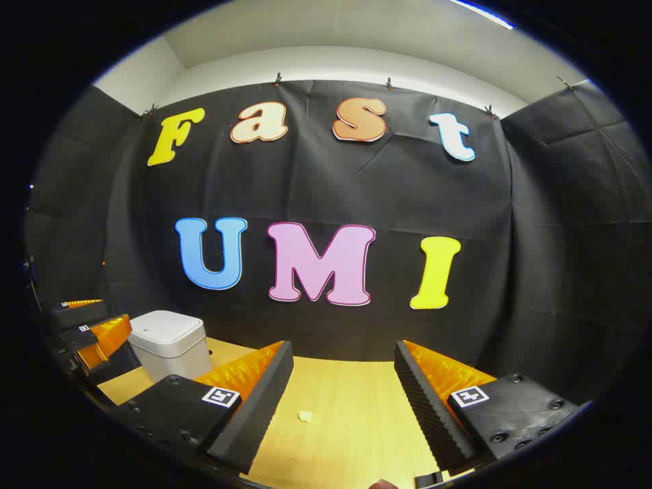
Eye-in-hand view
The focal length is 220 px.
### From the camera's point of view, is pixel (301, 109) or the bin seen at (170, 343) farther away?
pixel (301, 109)

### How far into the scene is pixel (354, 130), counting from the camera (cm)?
74.6 cm

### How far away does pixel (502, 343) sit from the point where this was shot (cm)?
66.9 cm

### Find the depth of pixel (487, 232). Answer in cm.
71.2 cm

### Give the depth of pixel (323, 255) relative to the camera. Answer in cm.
74.2 cm

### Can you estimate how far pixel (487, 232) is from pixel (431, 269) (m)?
0.321 m

